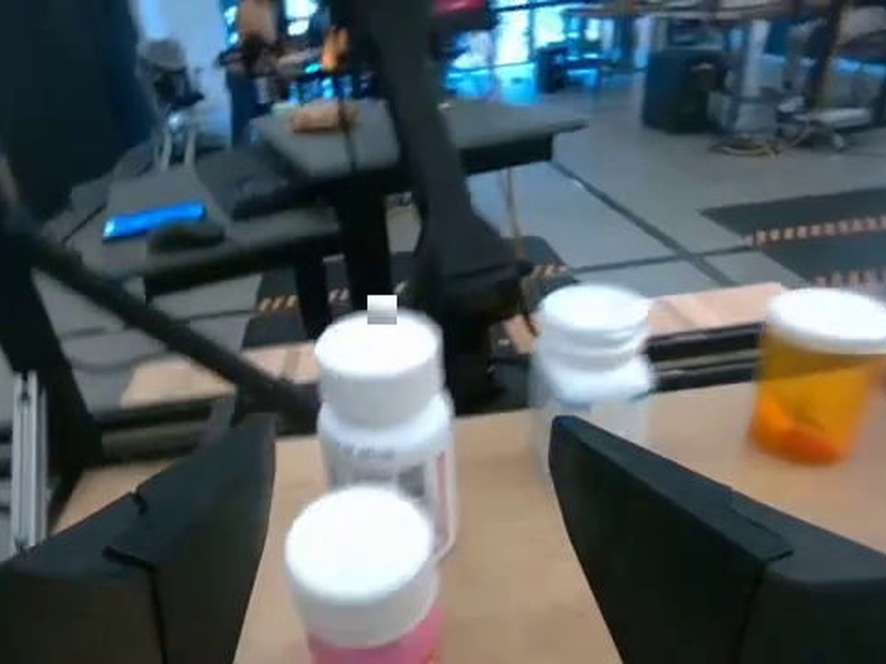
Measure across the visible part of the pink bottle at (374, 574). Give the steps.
True size ≈ 3.9 cm
Opposite edges: (287, 574), (438, 574)
Size in the image = 438 − 287 = 151 px
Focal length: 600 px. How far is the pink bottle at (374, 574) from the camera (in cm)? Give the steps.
Depth = focal length × true size / size in the image = 600 × 3.9 / 151 = 15.5 cm
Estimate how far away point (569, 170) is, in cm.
413.5
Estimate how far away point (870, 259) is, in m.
2.52
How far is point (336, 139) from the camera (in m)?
0.98
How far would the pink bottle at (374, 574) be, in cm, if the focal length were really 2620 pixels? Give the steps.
Depth = focal length × true size / size in the image = 2620 × 3.9 / 151 = 67.7 cm
